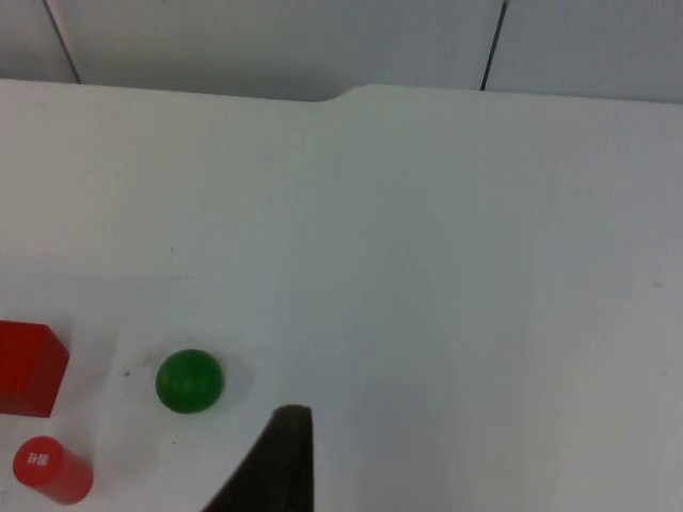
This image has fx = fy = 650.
Of the point at <104, 355> and the red cylinder at <48, 469>, the camera is farther from the point at <104, 355>.
The distance from the red cube at <27, 368> to the green ball at <190, 380> is 10.2 cm.
The depth of the point at <296, 389> is 46.8 cm.
Depth comparison of the point at <211, 408> and the point at <319, 65>: the farther is the point at <319, 65>.
The distance between the lens and the green ball at <190, 380> is 43.3 cm.
Checking the red cube at <27, 368> against the point at <629, 192>, the one with less depth is the red cube at <27, 368>.
Measured from the camera, the point at <409, 18> is 56.6 cm away.
The z-distance from the camera to the point at <588, 326> is 50.0 cm.
